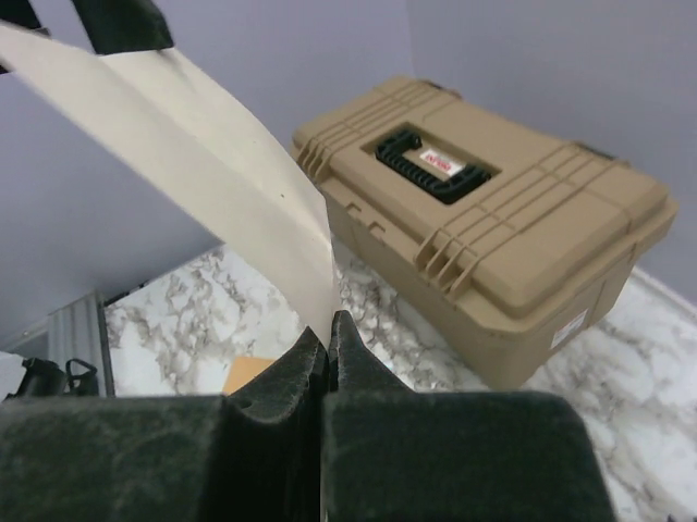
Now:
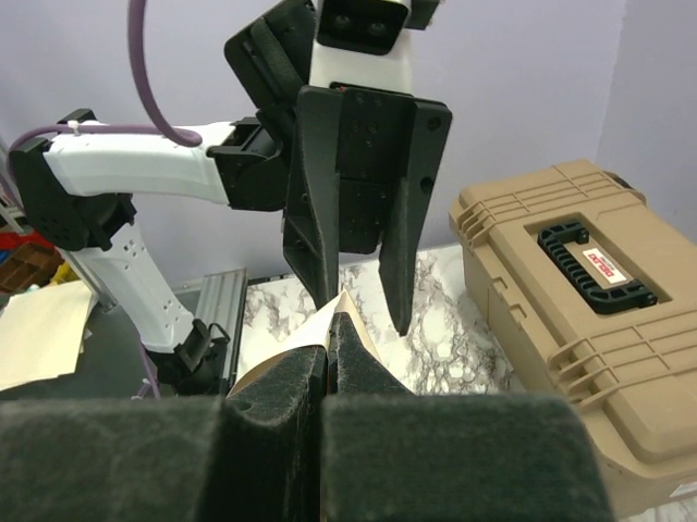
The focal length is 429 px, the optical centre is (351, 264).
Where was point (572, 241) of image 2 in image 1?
[408, 150]
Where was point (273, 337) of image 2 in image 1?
[149, 350]
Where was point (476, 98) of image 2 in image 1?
[282, 40]
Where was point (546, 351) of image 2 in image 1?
[409, 254]
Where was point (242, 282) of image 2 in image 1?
[96, 306]
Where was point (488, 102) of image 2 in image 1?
[296, 43]
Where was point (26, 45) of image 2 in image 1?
out of view
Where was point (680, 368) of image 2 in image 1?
[523, 225]
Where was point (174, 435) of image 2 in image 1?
on the gripper
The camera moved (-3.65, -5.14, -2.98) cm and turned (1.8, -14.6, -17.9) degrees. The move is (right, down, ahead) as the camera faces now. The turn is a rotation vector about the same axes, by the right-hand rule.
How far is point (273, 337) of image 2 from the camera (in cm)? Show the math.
Same point in image 1: (149, 350)
Lens distortion: small
Corrected for the turn = (149, 350) rotated by (-1.8, 14.6, 17.9) degrees = (252, 311)
Shift in y = 311 - 337 = -26 px
Pixels from centre = 311 - 264 = 47 px
Depth = (focal length * move down - pixels from centre * move ahead) / shift = (429 * (-5.14) - 47 * (-2.98)) / (-26) = (-2205.06 - (-140.06)) / (-26) = -2065 / (-26) = 79.4 cm
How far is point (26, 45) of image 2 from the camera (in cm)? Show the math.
Same point in image 1: out of view, so can't triangulate
Depth by eye ≈ 62.9 cm
